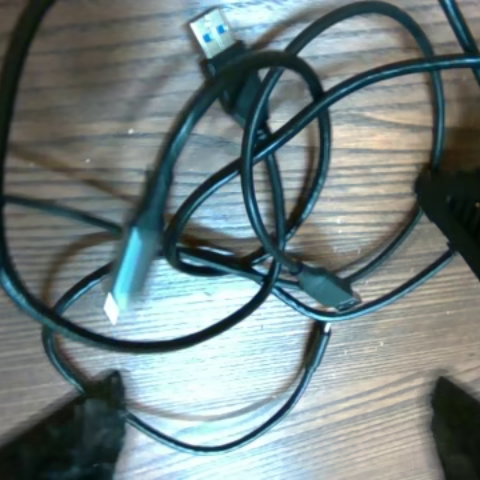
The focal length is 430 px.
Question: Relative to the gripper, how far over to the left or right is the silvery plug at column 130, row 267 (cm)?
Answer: 5.8 centimetres to the left

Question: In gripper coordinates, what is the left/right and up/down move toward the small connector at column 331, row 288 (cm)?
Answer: 2.2 centimetres to the right, 3.3 centimetres down

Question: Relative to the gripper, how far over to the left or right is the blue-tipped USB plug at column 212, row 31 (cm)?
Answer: 2.3 centimetres to the left

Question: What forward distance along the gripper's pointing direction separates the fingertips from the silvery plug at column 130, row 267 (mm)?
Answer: 73 millimetres

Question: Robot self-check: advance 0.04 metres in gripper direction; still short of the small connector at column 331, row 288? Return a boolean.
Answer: True

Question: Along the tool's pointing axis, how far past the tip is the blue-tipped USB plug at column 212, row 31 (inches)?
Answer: 3.6 inches

